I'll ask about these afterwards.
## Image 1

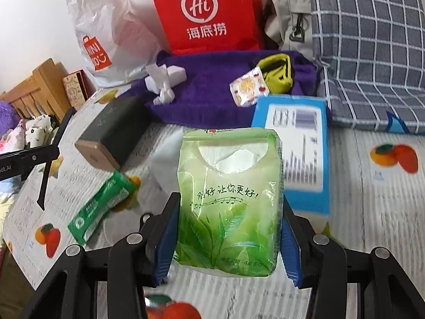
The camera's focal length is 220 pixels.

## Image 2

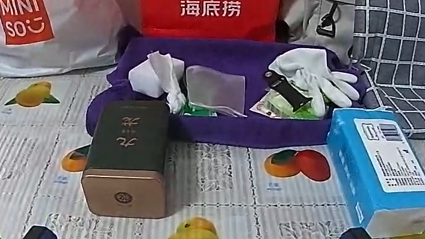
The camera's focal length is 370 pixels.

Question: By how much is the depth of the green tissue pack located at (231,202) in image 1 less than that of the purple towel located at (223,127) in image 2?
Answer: 35.5 cm

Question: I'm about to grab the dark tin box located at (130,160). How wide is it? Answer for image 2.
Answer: 7.8 cm

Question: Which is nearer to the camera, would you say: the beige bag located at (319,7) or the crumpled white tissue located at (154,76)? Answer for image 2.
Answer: the crumpled white tissue

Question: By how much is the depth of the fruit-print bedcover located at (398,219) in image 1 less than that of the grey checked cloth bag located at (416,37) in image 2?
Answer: 36.5 cm

